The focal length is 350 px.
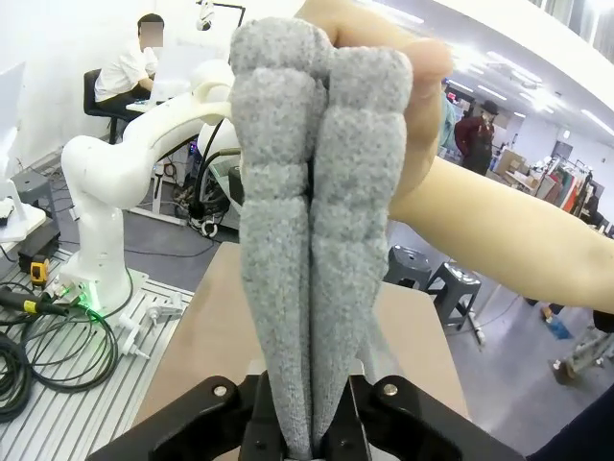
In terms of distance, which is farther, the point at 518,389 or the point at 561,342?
the point at 561,342

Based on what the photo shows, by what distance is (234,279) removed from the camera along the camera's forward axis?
0.78 meters

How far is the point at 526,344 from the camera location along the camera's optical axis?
7.788ft

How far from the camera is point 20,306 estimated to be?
0.58m

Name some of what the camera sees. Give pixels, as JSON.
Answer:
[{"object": "bunched fabric", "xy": [307, 239]}]

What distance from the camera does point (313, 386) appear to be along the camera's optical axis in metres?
0.08

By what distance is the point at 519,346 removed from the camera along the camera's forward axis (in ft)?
7.64

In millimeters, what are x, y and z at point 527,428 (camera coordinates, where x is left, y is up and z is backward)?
(-1341, -1156, -1592)

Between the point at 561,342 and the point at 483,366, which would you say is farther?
the point at 561,342

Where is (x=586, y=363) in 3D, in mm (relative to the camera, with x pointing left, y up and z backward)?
(-2152, -958, -1928)

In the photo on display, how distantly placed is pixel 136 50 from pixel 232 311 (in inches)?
92.00

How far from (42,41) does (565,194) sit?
613.7 cm

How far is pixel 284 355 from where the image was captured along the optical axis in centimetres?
7.8

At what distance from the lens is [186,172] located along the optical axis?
114.32 inches

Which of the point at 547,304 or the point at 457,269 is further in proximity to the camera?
the point at 547,304

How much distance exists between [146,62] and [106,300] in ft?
7.29

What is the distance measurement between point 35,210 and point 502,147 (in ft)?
20.50

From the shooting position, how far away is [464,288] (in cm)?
212.2
